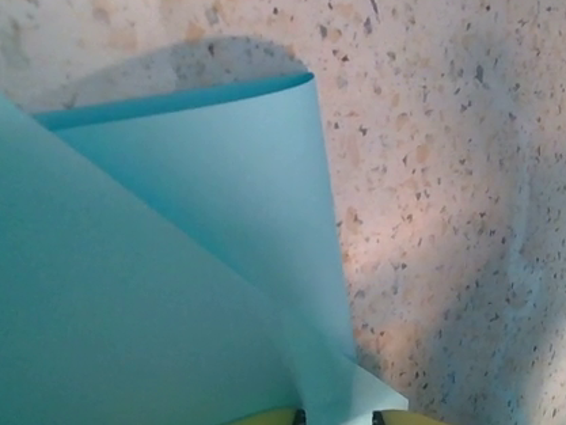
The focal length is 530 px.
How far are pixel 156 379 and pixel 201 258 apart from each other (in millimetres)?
18

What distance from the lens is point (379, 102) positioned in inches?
3.90

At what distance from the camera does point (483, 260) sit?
0.14m

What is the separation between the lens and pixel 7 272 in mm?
61

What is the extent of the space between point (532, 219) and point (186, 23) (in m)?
0.12

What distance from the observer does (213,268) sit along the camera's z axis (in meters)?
0.08

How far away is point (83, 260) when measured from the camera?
6.6 cm

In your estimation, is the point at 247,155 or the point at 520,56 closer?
the point at 247,155

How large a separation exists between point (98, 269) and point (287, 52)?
0.04m

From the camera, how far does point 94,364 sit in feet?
0.23

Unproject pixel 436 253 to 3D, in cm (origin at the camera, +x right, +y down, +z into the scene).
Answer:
(3.6, 0.9, 12.0)

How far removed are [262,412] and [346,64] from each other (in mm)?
60

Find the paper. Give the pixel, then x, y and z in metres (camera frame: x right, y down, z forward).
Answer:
(101, 334), at (-0.023, 0.016, 0.068)

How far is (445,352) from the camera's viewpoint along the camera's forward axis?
130 mm

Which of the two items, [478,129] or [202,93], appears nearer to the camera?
[202,93]

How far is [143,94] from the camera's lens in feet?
0.23

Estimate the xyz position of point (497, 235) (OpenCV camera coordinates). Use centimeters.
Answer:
(5.8, 0.6, 13.9)

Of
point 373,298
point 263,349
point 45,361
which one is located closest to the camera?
point 45,361
